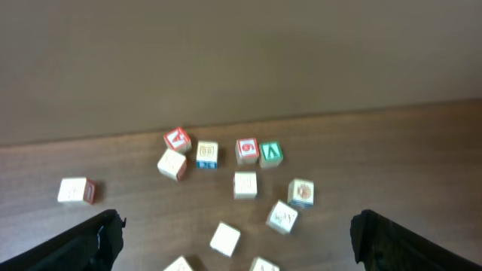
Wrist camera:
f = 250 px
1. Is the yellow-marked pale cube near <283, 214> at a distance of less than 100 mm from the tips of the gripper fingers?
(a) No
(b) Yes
(a)
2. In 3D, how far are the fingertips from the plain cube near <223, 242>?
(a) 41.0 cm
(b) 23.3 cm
(b)
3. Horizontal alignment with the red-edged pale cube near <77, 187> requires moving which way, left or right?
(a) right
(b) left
(b)
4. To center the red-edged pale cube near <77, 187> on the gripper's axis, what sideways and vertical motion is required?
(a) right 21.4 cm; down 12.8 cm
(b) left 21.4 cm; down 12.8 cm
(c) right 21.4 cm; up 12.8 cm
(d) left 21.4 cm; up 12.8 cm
(b)
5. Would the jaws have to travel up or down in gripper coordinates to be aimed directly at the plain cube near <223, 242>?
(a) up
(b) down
(b)
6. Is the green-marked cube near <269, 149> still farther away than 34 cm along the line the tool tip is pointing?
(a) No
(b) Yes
(a)
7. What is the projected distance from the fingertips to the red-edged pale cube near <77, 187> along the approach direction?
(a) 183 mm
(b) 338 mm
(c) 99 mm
(a)
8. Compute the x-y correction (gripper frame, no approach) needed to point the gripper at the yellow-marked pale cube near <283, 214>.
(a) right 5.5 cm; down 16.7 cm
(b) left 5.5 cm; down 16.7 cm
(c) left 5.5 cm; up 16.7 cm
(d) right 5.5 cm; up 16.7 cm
(a)
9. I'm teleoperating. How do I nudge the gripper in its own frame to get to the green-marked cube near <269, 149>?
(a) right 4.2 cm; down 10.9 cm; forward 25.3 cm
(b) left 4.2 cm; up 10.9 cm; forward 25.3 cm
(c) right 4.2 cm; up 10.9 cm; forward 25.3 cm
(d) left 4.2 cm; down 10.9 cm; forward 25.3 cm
(a)
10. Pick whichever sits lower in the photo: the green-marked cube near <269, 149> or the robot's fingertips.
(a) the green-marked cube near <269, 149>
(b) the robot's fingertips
(b)
